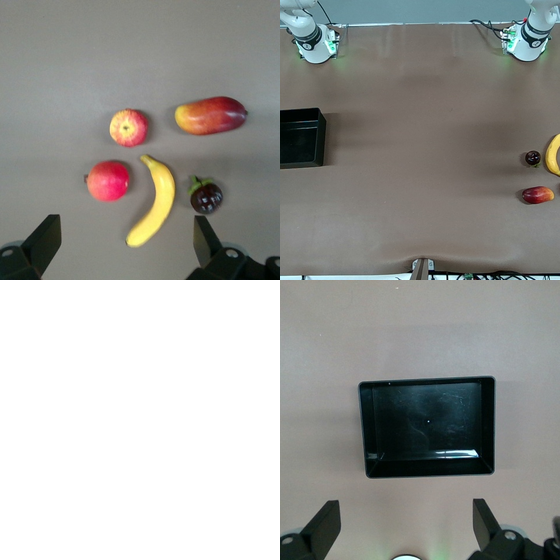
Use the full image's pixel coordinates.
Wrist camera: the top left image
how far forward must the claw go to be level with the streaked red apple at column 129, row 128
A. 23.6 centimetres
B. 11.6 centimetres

A

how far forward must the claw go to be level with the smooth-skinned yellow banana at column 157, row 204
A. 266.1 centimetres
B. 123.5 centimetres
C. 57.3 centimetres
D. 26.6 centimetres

D

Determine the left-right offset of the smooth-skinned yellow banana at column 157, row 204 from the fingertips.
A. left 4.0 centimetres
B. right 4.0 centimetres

B

